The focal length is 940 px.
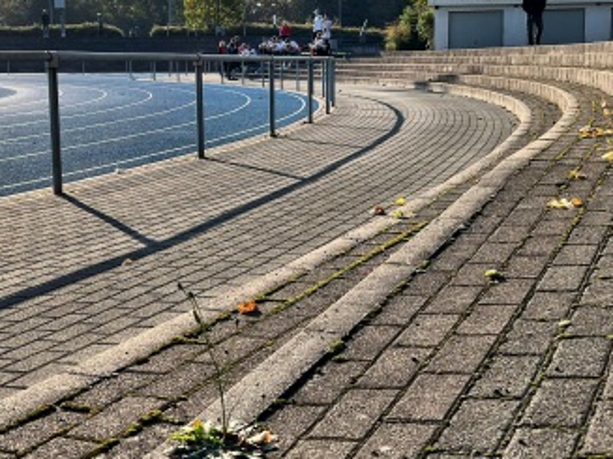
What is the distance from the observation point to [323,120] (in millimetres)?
15442

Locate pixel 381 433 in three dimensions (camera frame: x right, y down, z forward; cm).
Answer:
(22, 59, 273)

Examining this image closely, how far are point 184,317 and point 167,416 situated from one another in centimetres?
131

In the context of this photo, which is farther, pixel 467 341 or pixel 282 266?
pixel 282 266

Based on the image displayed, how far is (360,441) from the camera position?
2.70 metres

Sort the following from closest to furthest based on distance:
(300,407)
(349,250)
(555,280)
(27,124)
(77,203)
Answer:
(300,407)
(555,280)
(349,250)
(77,203)
(27,124)

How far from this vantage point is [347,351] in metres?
3.43

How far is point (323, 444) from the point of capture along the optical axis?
2702 mm

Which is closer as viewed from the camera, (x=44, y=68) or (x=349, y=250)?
(x=349, y=250)

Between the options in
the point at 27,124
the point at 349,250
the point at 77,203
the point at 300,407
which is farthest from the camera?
the point at 27,124

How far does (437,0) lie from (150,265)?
124 feet

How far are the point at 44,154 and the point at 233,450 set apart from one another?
322 inches

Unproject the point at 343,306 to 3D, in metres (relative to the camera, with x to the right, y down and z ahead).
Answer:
(0.16, 0.32, 3.94)

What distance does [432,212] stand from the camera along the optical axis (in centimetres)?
613

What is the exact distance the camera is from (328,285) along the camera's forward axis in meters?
4.55

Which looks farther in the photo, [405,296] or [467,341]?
[405,296]

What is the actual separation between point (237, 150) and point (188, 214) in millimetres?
4131

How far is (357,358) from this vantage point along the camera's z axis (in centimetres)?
335

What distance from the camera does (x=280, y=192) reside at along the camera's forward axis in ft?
28.6

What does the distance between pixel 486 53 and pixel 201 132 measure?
67.6ft

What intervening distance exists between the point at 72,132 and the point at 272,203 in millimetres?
3628

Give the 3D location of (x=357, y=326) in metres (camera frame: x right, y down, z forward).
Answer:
(0.20, 0.38, 3.68)

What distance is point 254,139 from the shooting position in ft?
41.9
